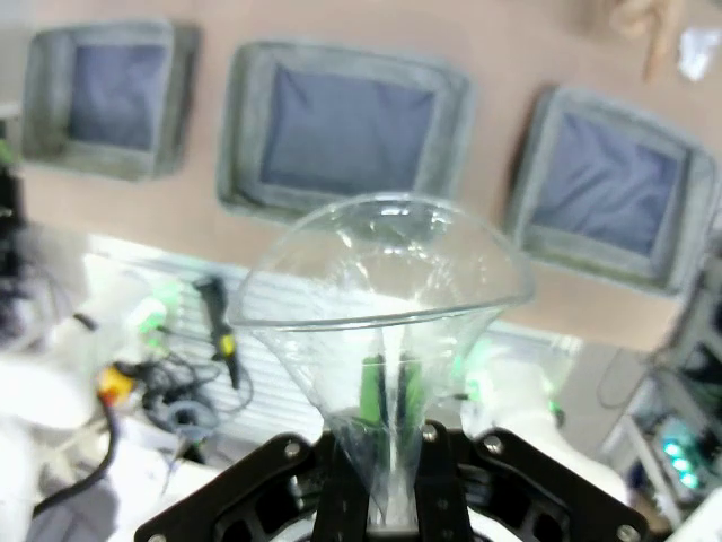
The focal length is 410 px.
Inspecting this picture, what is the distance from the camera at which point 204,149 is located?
540 mm

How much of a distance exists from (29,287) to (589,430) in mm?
3111

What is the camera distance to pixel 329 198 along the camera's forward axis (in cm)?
54.7

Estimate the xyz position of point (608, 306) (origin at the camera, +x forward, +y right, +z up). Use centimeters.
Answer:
(56.8, 39.3, -4.0)

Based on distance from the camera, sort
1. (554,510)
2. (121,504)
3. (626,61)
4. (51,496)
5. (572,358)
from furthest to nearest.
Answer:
(121,504), (572,358), (51,496), (626,61), (554,510)

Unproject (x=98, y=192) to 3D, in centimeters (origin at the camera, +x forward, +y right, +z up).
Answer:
(58.2, -43.0, 14.7)

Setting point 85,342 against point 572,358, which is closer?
point 85,342

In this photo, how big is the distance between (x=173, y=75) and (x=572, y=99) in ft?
1.652

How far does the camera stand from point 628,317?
1.875 feet

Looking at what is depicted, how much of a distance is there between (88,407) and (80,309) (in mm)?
215

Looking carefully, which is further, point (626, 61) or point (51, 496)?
point (51, 496)

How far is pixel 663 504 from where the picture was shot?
3.729 feet

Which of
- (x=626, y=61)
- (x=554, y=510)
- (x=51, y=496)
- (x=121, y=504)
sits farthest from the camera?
(x=121, y=504)

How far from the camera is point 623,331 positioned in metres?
0.583

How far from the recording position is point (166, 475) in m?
0.889

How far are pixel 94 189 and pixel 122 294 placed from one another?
0.242 meters

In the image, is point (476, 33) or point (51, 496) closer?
point (476, 33)

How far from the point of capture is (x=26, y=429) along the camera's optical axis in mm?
458

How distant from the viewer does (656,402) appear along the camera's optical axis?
165.3cm

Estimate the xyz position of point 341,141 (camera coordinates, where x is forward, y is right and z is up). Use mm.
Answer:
(516, -22, 180)

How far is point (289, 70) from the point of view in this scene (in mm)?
480

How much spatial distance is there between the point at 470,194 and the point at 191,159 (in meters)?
0.395

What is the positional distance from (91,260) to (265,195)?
0.545 m
